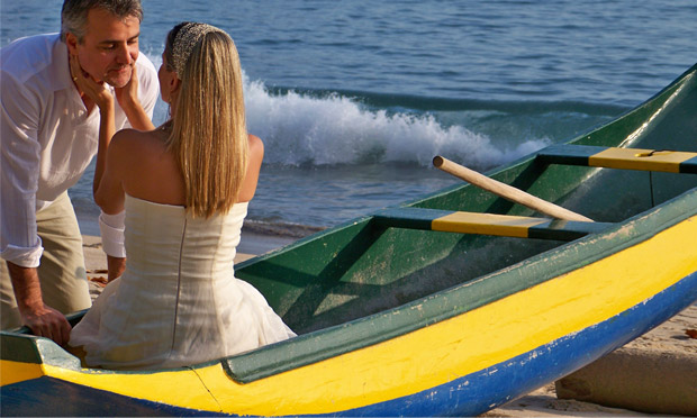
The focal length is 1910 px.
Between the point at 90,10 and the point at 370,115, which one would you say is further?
the point at 370,115

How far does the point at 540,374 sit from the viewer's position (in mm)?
7562

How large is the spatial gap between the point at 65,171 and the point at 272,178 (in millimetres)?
14882

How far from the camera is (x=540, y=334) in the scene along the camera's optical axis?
739 centimetres

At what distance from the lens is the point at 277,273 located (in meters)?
8.12

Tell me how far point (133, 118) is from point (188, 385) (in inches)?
63.8

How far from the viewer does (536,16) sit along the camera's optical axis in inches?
1547

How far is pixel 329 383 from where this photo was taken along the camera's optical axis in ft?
19.8

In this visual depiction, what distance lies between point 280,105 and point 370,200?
1036cm

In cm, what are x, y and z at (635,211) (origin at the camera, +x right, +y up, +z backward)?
(175, -2, -1163)

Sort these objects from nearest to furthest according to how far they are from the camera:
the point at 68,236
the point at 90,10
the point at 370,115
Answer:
1. the point at 90,10
2. the point at 68,236
3. the point at 370,115

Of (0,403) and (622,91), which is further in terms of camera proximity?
(622,91)

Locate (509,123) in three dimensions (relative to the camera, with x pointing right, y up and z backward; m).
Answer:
(2.32, 1.24, -27.53)

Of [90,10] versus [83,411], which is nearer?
[83,411]

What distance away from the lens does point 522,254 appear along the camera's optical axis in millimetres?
10469

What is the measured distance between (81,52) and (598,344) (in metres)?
2.71

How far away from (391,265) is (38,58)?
3.20 m

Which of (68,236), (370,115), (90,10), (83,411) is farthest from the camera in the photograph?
(370,115)

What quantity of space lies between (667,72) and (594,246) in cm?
2289

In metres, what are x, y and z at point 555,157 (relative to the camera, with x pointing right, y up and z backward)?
(1.18, 0.29, -10.84)

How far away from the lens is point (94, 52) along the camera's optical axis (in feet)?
20.9

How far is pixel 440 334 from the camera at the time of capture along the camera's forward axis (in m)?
6.63

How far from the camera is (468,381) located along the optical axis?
6.94m
